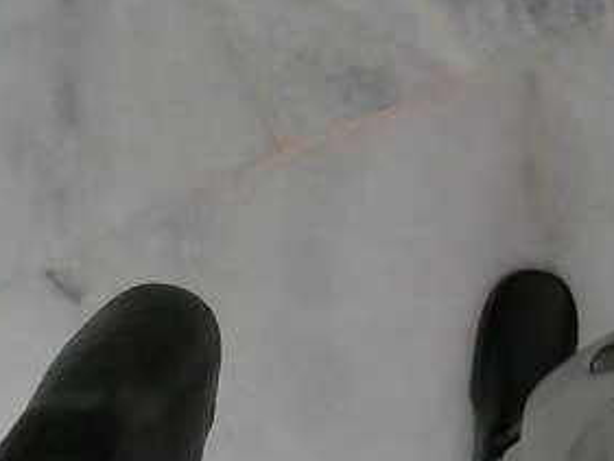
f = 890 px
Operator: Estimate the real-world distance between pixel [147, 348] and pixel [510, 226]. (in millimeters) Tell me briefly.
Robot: Just about 559 millimeters.
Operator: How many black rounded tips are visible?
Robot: There are two black rounded tips.
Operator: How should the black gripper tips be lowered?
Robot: Lower them slowly and stop at light contact, so nothing gets scraped.
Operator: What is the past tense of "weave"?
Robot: The usual past tense of "weave" is "wove".
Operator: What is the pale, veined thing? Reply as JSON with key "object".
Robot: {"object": "marble-look surface"}
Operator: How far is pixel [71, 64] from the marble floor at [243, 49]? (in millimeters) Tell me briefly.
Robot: That's roughly 124 millimeters.
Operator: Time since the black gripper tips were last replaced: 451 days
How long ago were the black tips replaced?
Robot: They were replaced 451 days ago.
